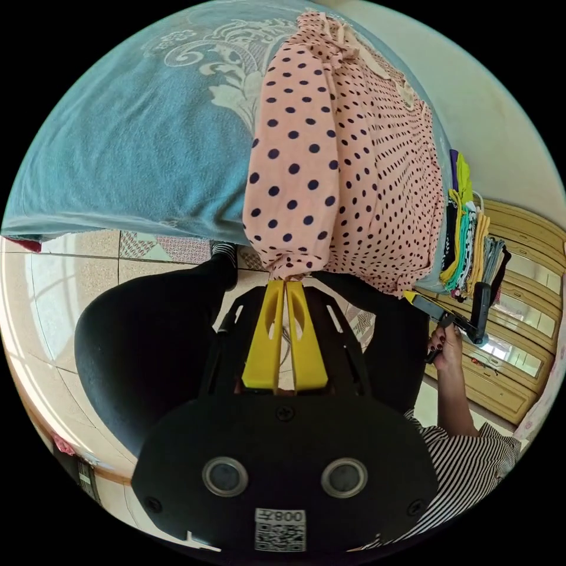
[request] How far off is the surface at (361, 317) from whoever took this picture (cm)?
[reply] 107.9 cm
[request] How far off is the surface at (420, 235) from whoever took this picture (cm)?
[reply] 20.8 cm
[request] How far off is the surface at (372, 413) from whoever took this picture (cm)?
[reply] 4.4 cm
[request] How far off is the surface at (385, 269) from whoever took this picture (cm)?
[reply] 24.4 cm
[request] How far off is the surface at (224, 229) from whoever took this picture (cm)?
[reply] 14.0 cm
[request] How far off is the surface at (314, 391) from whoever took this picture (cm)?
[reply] 6.1 cm
